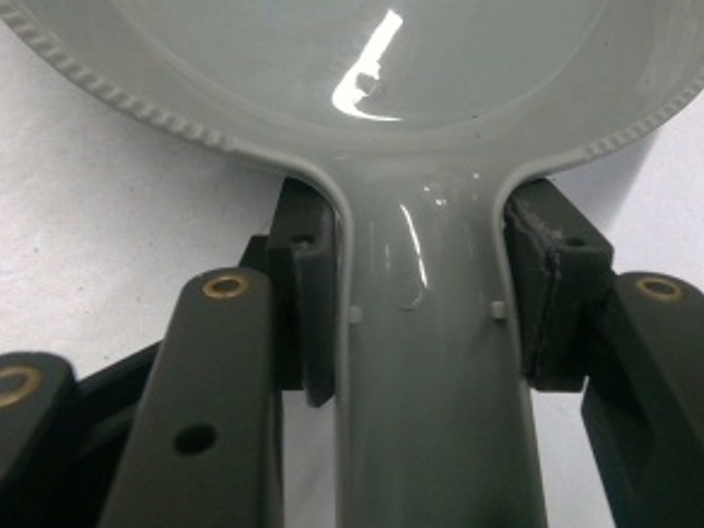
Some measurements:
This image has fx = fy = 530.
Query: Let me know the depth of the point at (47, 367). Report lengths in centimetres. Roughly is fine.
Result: 6cm, roughly.
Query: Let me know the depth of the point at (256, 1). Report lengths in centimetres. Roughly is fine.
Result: 12cm, roughly.
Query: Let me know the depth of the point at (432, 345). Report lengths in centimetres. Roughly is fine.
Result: 9cm, roughly.
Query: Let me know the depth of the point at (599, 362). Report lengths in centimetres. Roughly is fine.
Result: 8cm, roughly.
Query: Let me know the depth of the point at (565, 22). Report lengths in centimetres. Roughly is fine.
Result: 13cm, roughly.
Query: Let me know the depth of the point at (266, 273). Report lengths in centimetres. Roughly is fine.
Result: 8cm, roughly.
